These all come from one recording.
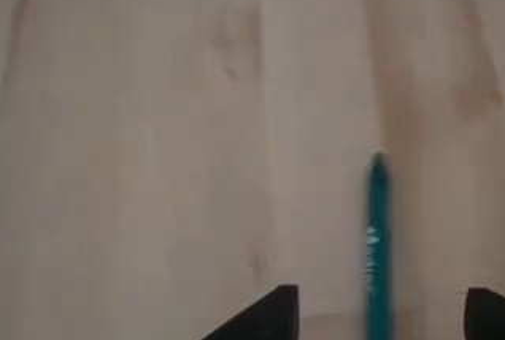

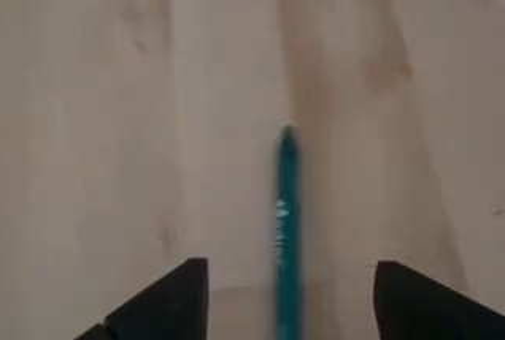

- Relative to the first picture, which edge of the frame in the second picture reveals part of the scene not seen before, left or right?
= right
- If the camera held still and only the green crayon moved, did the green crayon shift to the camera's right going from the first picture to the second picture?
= no
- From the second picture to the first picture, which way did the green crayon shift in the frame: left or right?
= right
